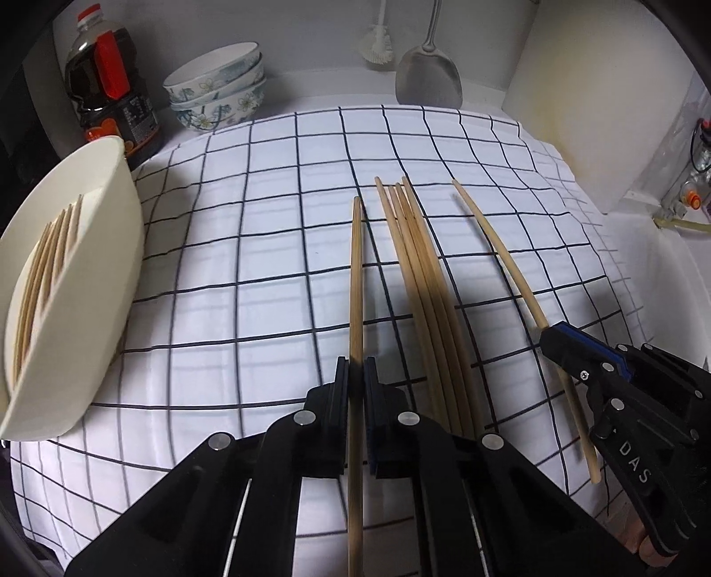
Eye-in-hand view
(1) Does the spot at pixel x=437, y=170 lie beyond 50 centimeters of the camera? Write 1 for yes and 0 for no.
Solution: 0
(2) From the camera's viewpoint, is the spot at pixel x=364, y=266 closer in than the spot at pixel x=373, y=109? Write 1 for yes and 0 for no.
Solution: 1
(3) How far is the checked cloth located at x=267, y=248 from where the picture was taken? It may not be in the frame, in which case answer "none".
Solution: Estimated at 18.2 centimeters.
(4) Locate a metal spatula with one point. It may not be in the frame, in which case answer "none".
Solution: x=429, y=80
